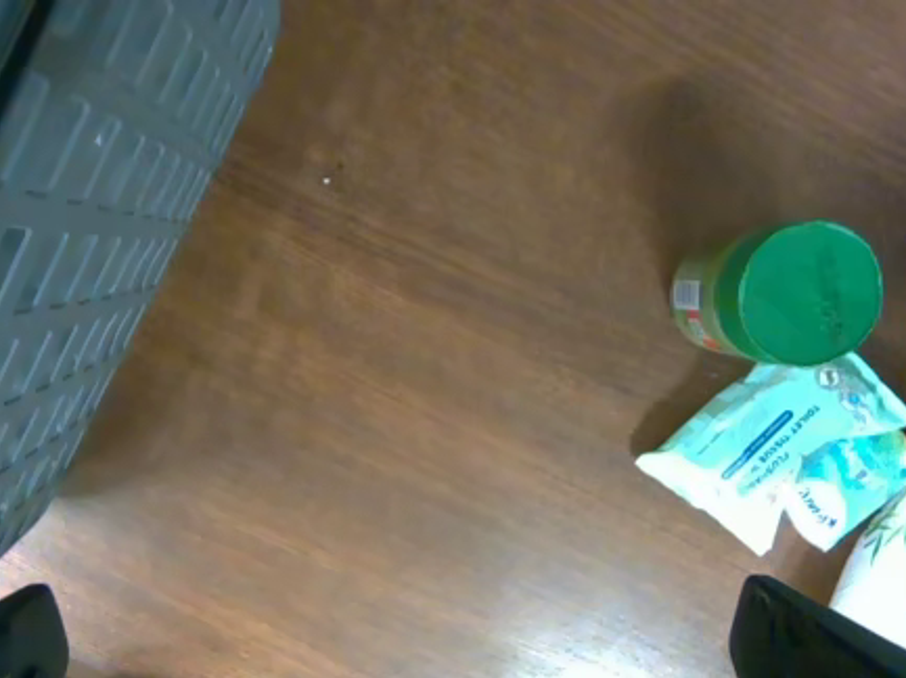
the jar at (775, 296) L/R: right
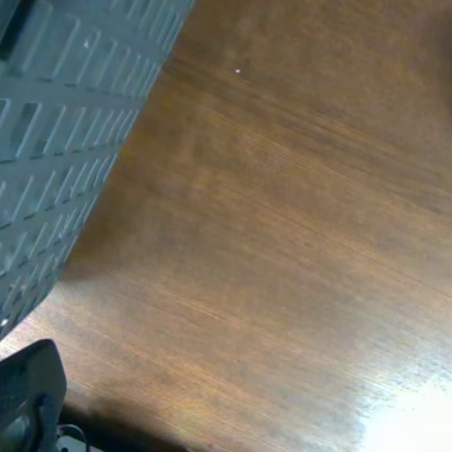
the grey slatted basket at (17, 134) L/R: left
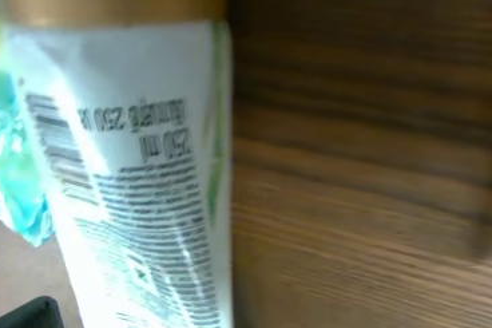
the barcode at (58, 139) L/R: left
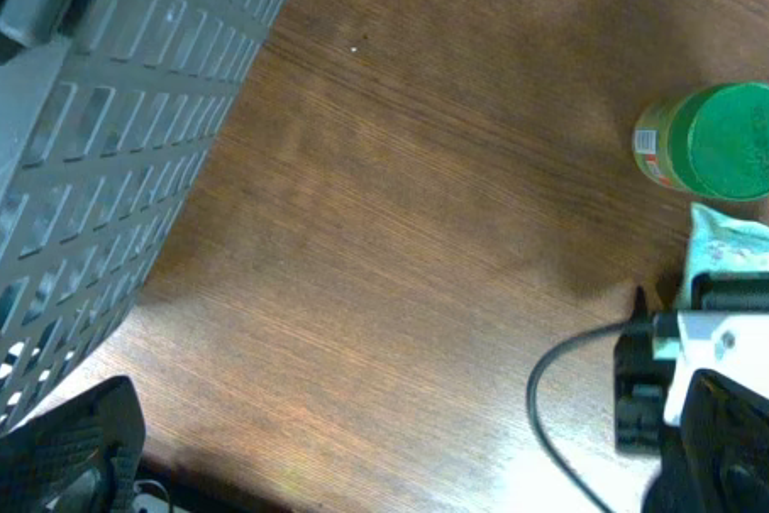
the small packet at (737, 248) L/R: right
